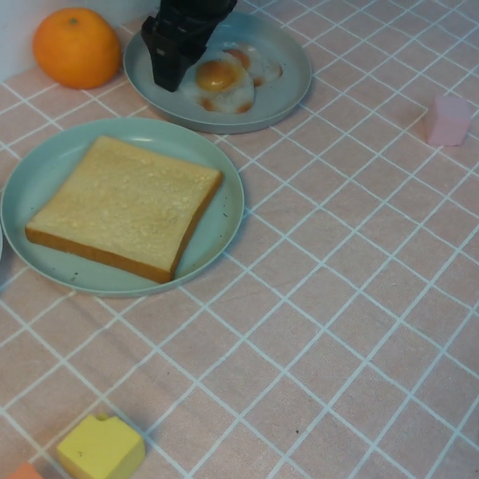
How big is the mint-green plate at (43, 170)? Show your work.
Actual size ~ 19.0 cm
Opposite edges: (0, 207), (243, 207)
Size in the image = 243 - 0 = 243 px
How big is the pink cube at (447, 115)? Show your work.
Actual size ~ 4.7 cm
Opposite edges: (447, 96), (447, 145)
Size in the image = 145 - 96 = 49 px
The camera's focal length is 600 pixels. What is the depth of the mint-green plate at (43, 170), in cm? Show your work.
Depth = focal length * actual size / size in the image = 600 * 19.0 / 243 = 46.9 cm
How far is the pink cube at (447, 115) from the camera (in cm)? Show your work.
Depth = focal length * actual size / size in the image = 600 * 4.7 / 49 = 57.6 cm
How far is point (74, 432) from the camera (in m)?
0.358
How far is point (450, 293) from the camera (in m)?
0.498
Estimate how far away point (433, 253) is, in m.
0.521
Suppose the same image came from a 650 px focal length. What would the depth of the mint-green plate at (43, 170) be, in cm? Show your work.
Depth = focal length * actual size / size in the image = 650 * 19.0 / 243 = 50.8 cm
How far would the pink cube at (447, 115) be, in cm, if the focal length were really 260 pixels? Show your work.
Depth = focal length * actual size / size in the image = 260 * 4.7 / 49 = 24.9 cm
